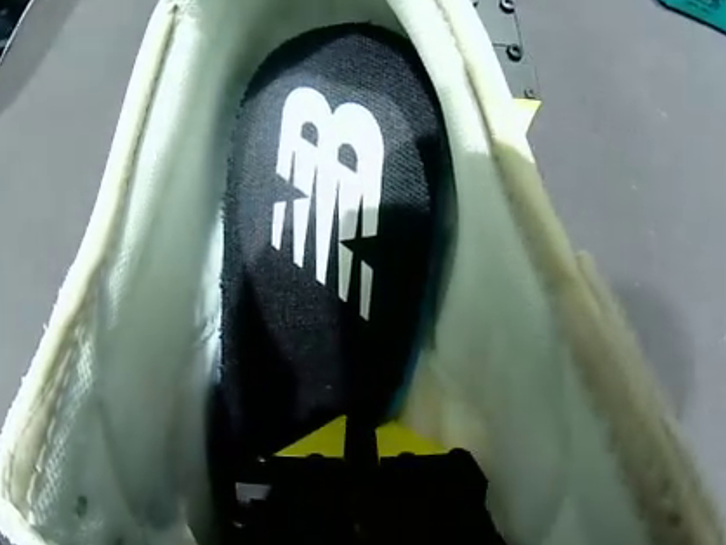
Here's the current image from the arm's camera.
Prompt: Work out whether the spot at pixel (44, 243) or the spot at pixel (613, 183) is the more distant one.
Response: the spot at pixel (44, 243)

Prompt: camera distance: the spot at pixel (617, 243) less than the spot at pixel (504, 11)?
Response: no

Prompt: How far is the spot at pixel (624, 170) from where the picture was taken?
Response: about 0.133 metres

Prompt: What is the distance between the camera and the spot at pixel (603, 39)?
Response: about 0.143 metres

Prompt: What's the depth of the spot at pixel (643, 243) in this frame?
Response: about 0.128 metres

